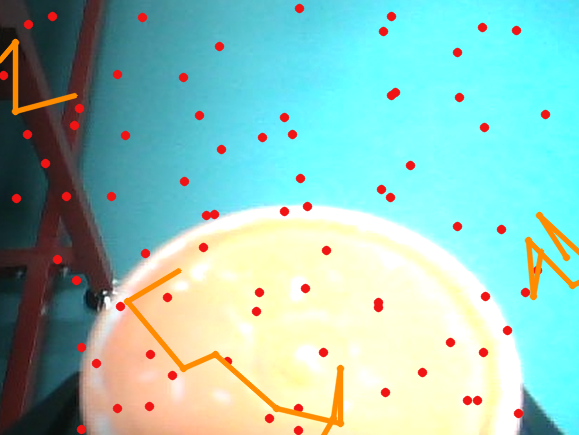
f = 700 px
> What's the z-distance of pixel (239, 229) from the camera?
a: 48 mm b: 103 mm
b: 103 mm
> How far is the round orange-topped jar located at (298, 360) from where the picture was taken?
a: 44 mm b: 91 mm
b: 91 mm
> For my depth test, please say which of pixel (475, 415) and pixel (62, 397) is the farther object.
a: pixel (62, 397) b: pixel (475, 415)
a: pixel (62, 397)
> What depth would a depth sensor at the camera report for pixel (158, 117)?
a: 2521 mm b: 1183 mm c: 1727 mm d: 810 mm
c: 1727 mm
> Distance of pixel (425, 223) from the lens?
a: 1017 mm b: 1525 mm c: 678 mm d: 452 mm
b: 1525 mm
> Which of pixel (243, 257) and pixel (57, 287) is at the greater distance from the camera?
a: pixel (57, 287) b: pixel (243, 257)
a: pixel (57, 287)
